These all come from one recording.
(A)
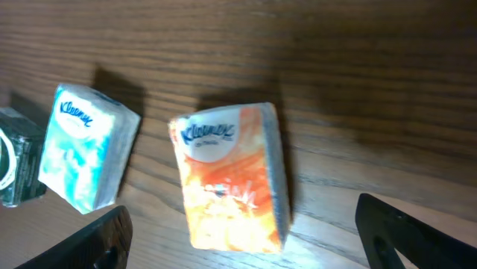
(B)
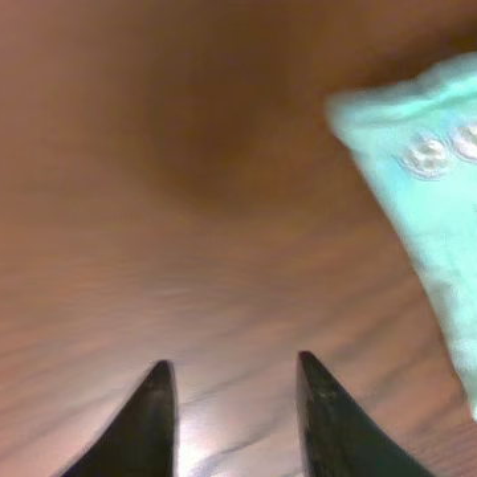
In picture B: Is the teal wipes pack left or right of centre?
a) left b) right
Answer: b
